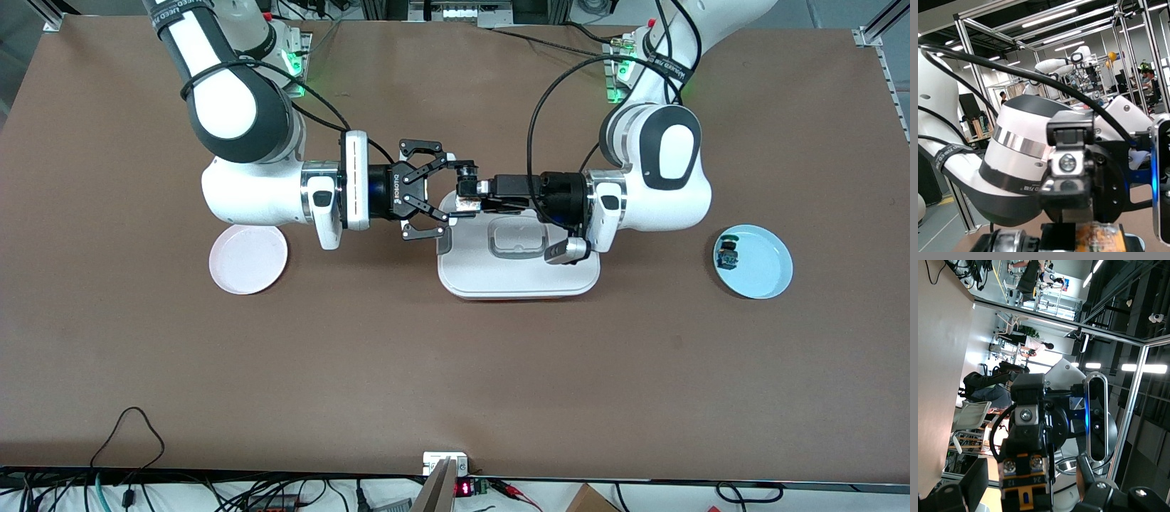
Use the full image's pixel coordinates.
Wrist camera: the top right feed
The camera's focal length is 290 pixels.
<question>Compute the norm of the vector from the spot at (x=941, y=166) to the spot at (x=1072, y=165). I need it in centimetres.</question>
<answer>26.0 cm.</answer>
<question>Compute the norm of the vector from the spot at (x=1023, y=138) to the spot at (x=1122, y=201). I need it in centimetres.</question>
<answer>10.6 cm.</answer>
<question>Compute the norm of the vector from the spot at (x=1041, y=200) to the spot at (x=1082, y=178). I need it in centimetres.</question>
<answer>2.1 cm.</answer>
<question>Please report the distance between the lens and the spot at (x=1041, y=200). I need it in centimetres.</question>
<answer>13.0 cm.</answer>
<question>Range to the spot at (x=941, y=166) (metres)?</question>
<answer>0.360 m.</answer>
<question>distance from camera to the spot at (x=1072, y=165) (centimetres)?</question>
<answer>13.9 cm.</answer>
